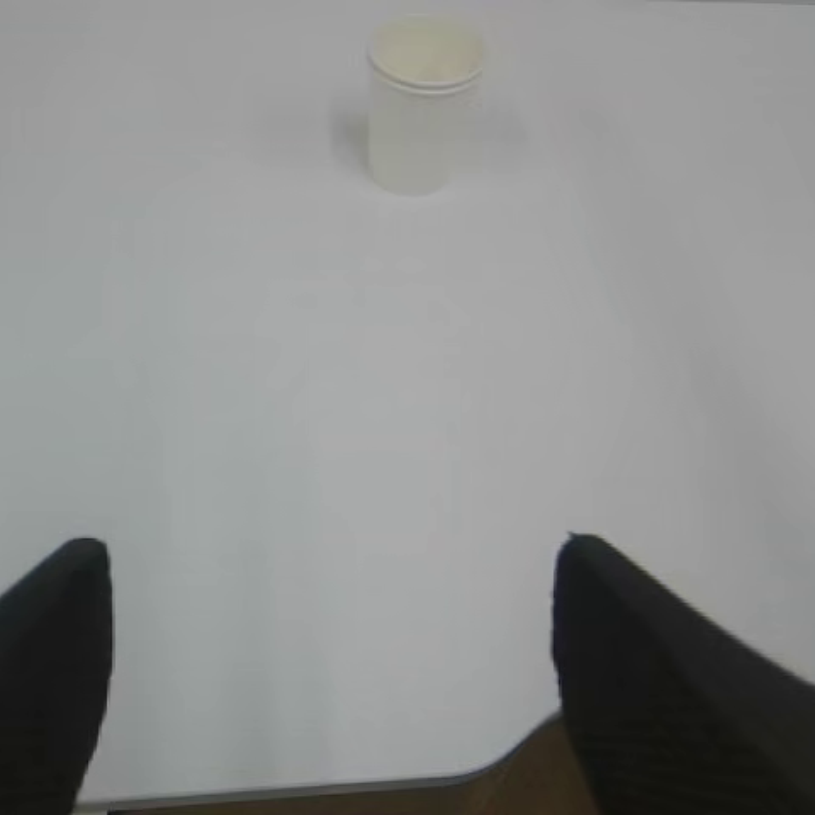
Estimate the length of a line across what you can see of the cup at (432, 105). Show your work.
True span ≈ 5.8 cm
Edge pixels: (370, 105), (467, 105)
Span in pixels = 467 − 370 = 97 px
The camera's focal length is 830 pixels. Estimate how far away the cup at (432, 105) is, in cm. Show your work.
Distance from the camera = focal length × true span / span in pixels = 830 × 5.8 / 97 = 49.6 cm
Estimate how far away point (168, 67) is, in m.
0.623
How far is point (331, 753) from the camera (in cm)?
33.2
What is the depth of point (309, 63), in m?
0.636
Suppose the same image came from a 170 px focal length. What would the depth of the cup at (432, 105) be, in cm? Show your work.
Distance from the camera = focal length × true span / span in pixels = 170 × 5.8 / 97 = 10.2 cm
